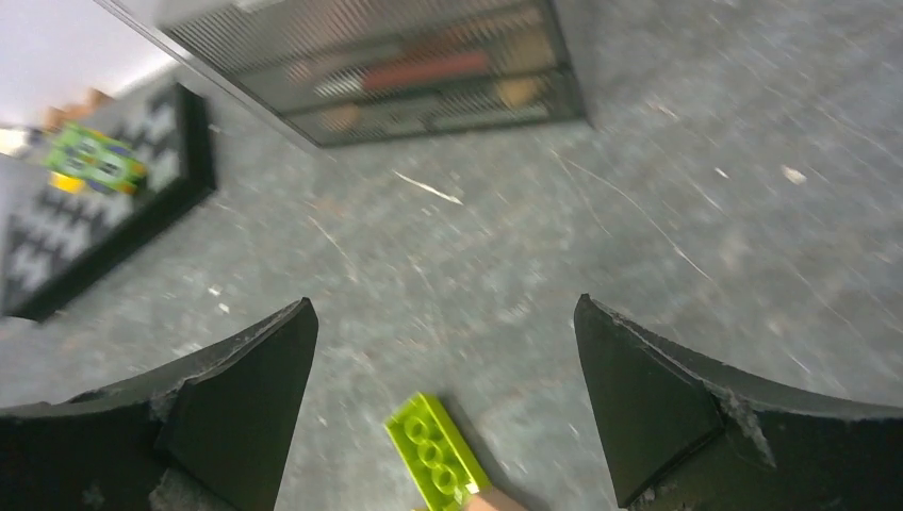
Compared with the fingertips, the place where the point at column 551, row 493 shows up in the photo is lower.
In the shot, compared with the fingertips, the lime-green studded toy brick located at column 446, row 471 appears lower.
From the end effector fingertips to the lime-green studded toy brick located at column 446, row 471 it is 15.0 cm.
